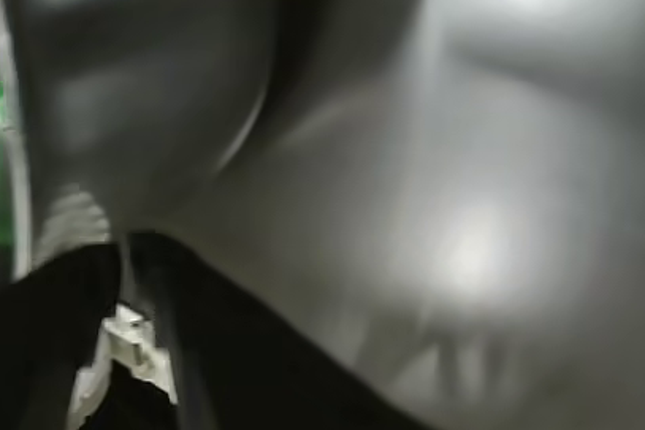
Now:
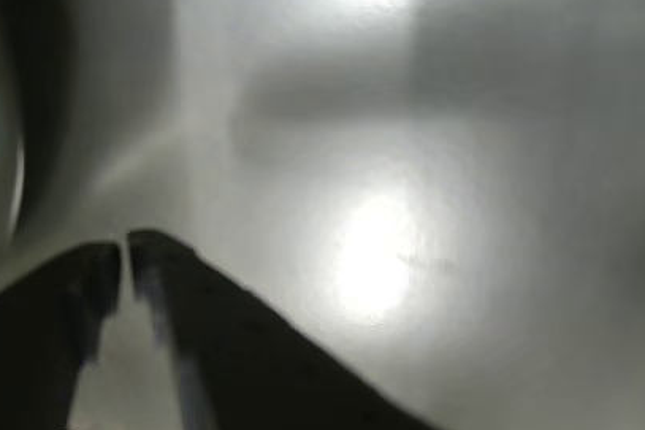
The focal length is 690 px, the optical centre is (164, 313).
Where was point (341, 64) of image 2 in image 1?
[551, 45]
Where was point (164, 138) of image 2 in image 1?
[394, 83]
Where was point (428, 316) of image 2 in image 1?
[587, 264]
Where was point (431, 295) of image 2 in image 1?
[593, 246]
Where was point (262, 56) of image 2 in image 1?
[490, 28]
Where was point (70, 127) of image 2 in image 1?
[307, 62]
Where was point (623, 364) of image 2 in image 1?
out of view
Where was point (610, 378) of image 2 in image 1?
out of view
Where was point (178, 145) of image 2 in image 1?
[406, 90]
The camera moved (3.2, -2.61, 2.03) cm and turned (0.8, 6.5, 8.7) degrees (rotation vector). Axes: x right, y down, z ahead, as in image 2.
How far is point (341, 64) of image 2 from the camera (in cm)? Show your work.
Match in image 1: (551, 45)
Lens distortion: too large to triangulate
Depth by eye ≈ 11.4 cm
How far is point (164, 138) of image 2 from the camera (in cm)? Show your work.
Match in image 1: (394, 83)
Lens distortion: too large to triangulate
Depth by eye ≈ 15.0 cm
